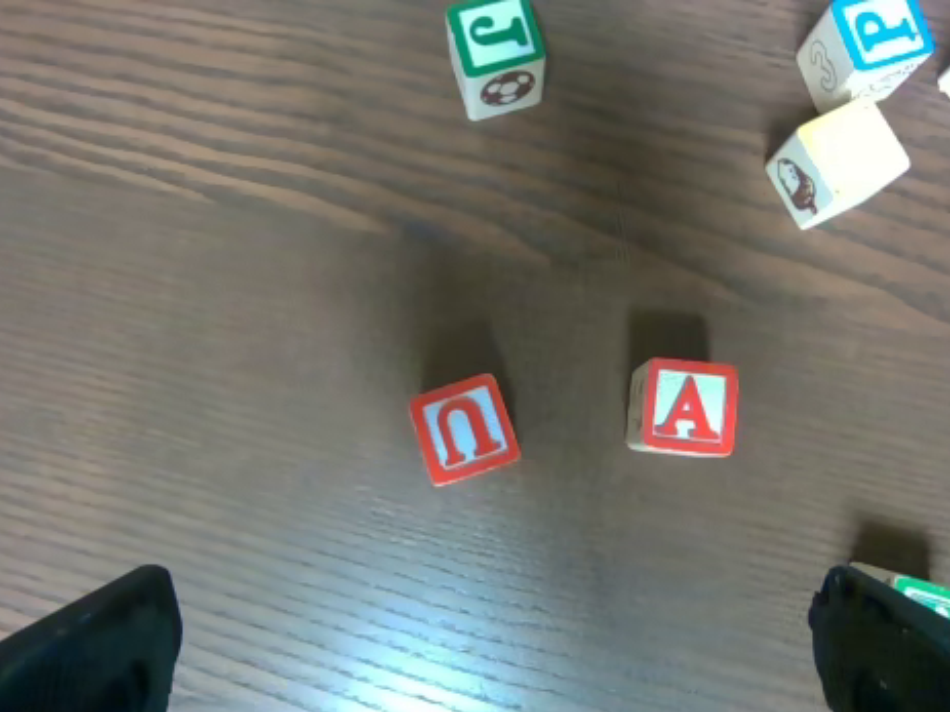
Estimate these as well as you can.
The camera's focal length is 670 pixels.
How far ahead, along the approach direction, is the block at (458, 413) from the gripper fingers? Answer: 0.118 metres.
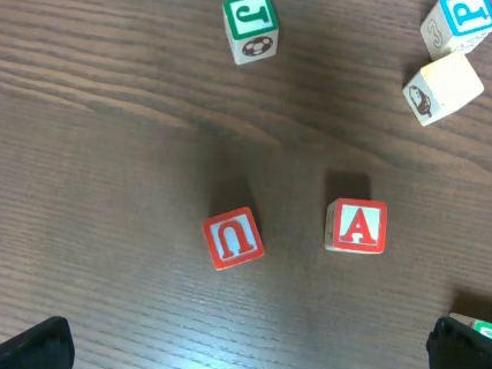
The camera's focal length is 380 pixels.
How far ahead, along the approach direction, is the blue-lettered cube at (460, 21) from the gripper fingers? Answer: 0.190 metres.
